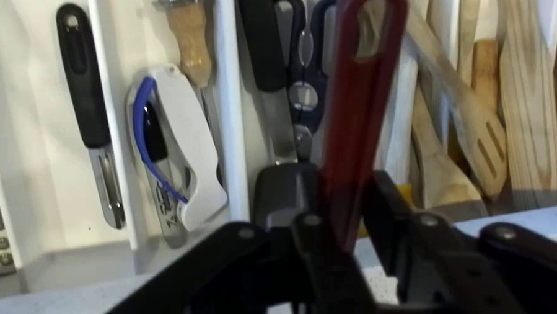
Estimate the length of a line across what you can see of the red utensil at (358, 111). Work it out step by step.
Actual size ≈ 1.8 cm
Endpoints: (327, 108), (384, 114)
Size in pixels = √((384 - 327)² + (114 - 108)²) = 57 px
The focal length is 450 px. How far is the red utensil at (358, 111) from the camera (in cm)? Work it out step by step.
Distance = focal length × actual size / size in pixels = 450 × 1.8 / 57 = 14.2 cm
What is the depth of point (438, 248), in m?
0.111
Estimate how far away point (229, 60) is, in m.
0.346
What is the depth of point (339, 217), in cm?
16.8
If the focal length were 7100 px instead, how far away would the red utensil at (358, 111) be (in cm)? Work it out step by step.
Distance = focal length × actual size / size in pixels = 7100 × 1.8 / 57 = 224.2 cm
